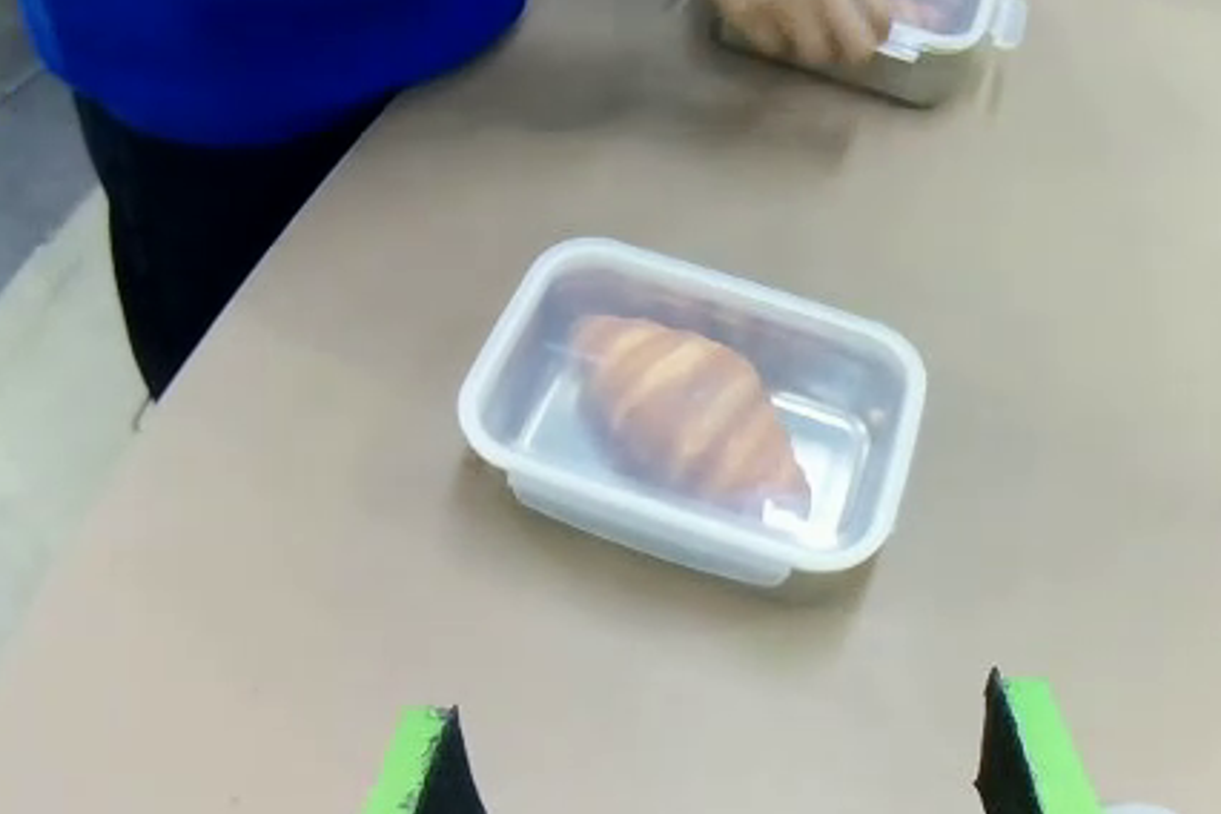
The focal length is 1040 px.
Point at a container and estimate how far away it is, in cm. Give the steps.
Position in the image: (841, 385)
Edge pixels: (484, 346), (903, 486)
Span in pixels = √((903 - 484)² + (486 - 346)²) = 442 px
Actual span ≈ 19.6 cm
Distance = focal length · actual span / span in pixels = 1040 · 19.6 / 442 = 46.1 cm
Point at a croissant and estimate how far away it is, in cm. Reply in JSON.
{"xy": [677, 399], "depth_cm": 47.3}
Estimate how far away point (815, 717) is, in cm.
43.5
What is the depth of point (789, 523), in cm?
47.3
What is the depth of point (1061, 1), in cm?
77.0
